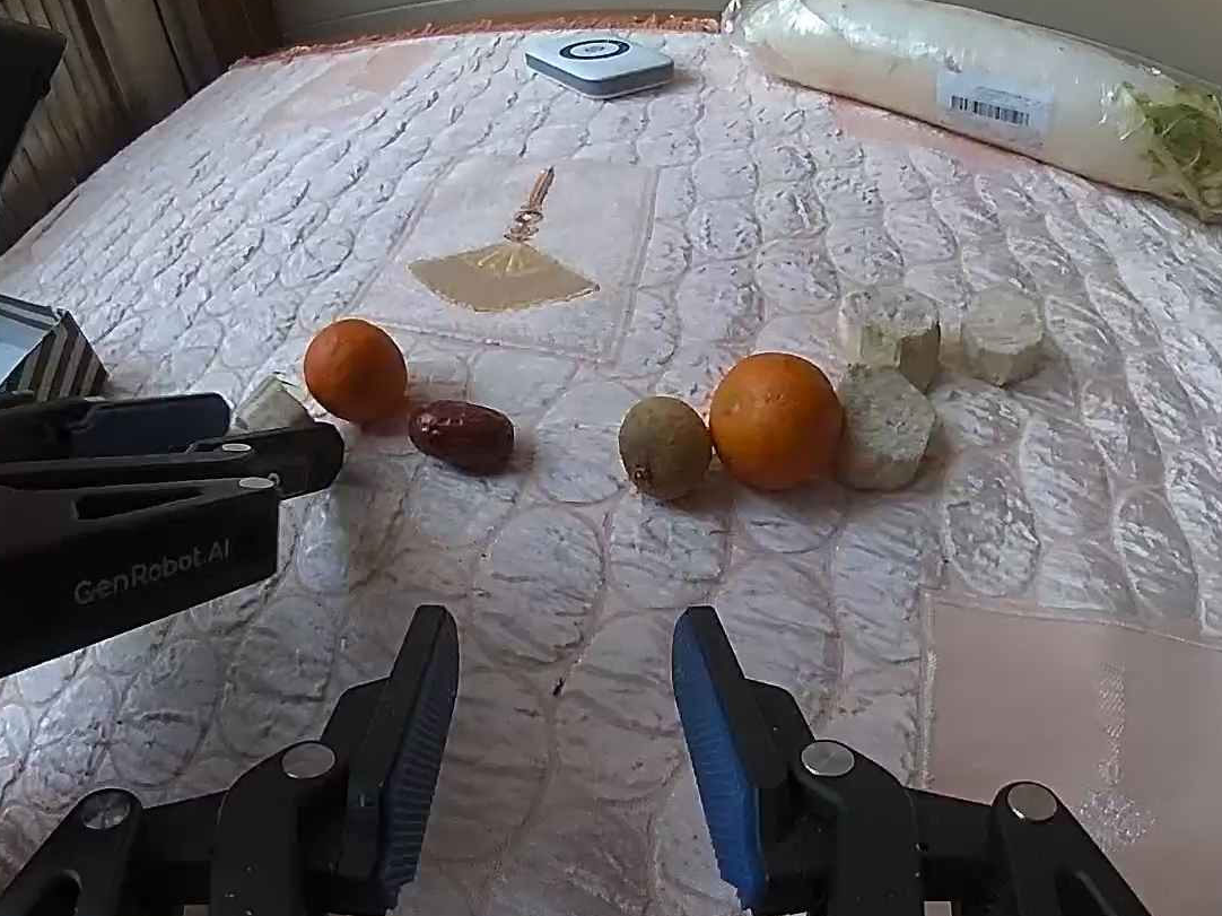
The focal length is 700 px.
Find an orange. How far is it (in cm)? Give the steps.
Location: (776, 417)
Endpoints: (776, 352), (776, 489)
Size in pixels = 489 - 352 = 137 px
Real size ≈ 3.3 cm
Distance = focal length × real size / size in pixels = 700 × 3.3 / 137 = 16.9 cm
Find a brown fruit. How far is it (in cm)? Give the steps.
Location: (456, 432)
Endpoints: (410, 420), (511, 449)
Size in pixels = √((511 - 410)² + (449 - 420)²) = 105 px
Real size ≈ 2.9 cm
Distance = focal length × real size / size in pixels = 700 × 2.9 / 105 = 19.3 cm
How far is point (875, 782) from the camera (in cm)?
7.1
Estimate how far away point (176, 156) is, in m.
0.423
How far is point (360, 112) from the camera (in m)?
0.398
